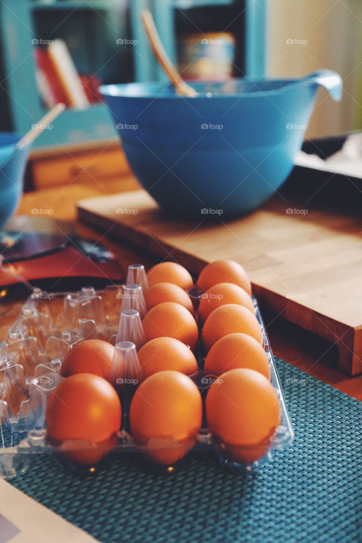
Input: Looking at this photo, what's the depth of the brown egg seen at column 243, row 413?
[A] 29.9 centimetres [B] 101.2 centimetres [C] 55.0 centimetres
Output: C
Input: What's the depth to the wooden spoon handle seen at column 164, row 56?
[A] 61.4 centimetres [B] 93.3 centimetres
Output: B
Input: does the blue bowl rim seen at column 166, row 85 sit closer to the lens than the point at column 90, row 301 does
[A] No [B] Yes
Output: A
Input: Could you tell me how far apart the blue bowl rim seen at column 166, row 85 and the brown egg seen at column 243, row 413 really are?
[A] 51.7 centimetres [B] 36.9 centimetres
Output: A
Input: is the point at column 212, row 233 more distant from the lens than the point at column 329, row 391
[A] No [B] Yes
Output: B
Input: Give the 3D distance separating the point at column 259, row 465 and the wooden spoon handle seen at column 164, row 56.
[A] 101.9 centimetres [B] 196.8 centimetres [C] 52.8 centimetres [D] 379.9 centimetres
Output: C
Input: What is the distance between the camera and the point at column 259, row 465?
[A] 40.2 centimetres [B] 19.8 centimetres [C] 57.3 centimetres [D] 28.2 centimetres
Output: C
